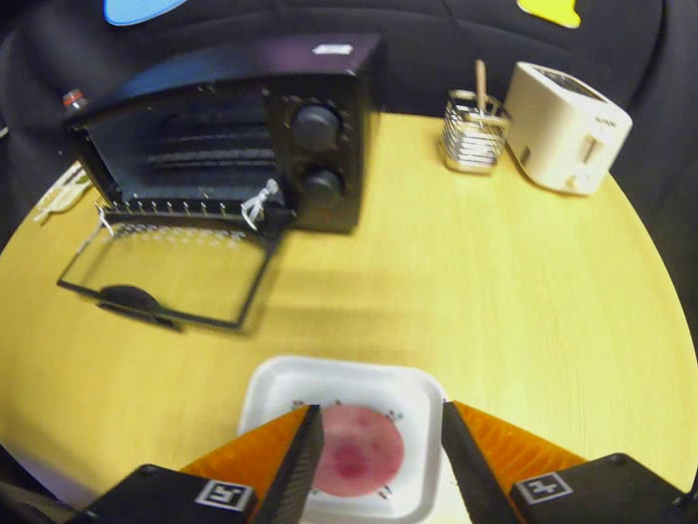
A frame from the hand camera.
From the camera's point of view, is the wooden table at <512, 303> or the black toaster oven at <233, 138> farther away? black toaster oven
Which is further into the scene, the white square plate at <404, 397> or the cream pop-up toaster at <570, 125>? cream pop-up toaster
The surface at <298, 215> vs the surface at <370, 512>: how much deeper into the scene is the first in cm? 16.1
